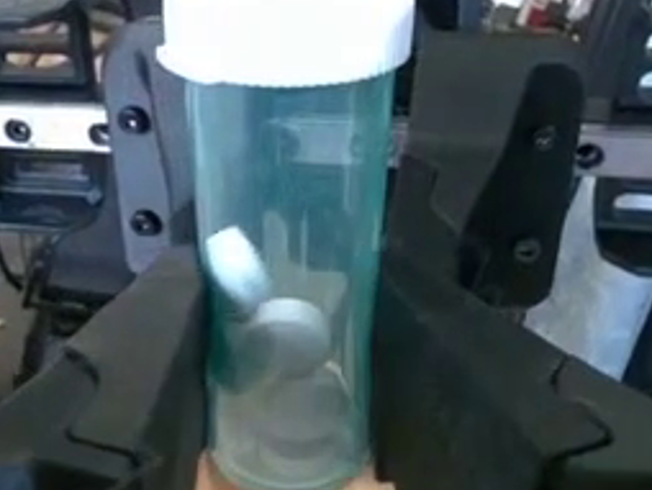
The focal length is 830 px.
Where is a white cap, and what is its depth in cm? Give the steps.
Position in the image: (273, 24)
Edges: (165, 24), (411, 24)
Size in the image = 411 - 165 = 246 px
Real size ≈ 2.6 cm
Distance from the camera = focal length × real size / size in the image = 830 × 2.6 / 246 = 8.8 cm
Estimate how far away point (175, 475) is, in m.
0.072
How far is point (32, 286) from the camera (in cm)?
66.8
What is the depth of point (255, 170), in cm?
9.1
